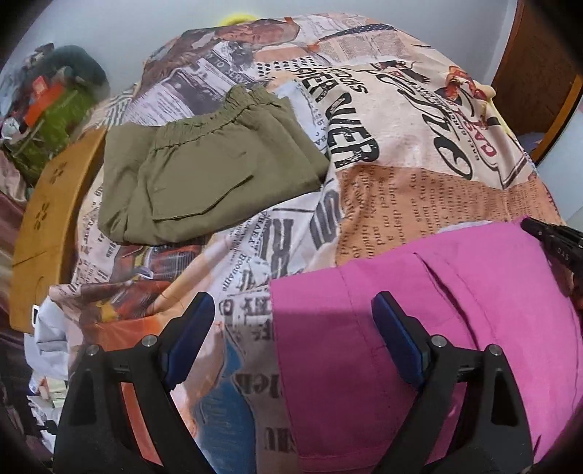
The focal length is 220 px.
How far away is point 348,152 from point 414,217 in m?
0.08

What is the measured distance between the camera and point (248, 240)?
0.611 feet

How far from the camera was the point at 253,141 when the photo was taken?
8.82 inches

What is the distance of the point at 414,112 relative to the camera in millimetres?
196

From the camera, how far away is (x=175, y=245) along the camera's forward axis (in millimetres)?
214

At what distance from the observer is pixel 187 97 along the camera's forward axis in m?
0.32

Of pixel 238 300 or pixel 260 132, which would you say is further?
pixel 260 132

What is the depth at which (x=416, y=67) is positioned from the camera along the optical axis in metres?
0.31

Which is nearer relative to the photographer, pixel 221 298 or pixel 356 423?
pixel 356 423

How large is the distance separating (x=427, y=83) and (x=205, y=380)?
0.54 m

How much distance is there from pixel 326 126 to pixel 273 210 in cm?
11.9

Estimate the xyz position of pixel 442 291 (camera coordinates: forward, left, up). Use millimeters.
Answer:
(104, -85, -32)

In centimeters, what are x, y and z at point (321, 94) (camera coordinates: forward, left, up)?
(23.6, -3.6, 17.3)

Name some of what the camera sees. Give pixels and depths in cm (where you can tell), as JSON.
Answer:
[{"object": "pink pants", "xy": [456, 328], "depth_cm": 8.7}, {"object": "wooden headboard", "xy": [47, 226]}, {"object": "folded olive-green garment", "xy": [204, 175], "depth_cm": 21.4}, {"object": "bedspread", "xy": [383, 204], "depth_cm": 17.8}]

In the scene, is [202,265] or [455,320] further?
[202,265]

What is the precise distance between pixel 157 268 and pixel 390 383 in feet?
0.72

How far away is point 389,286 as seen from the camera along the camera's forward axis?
0.11m

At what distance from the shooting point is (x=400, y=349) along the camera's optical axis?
0.07m
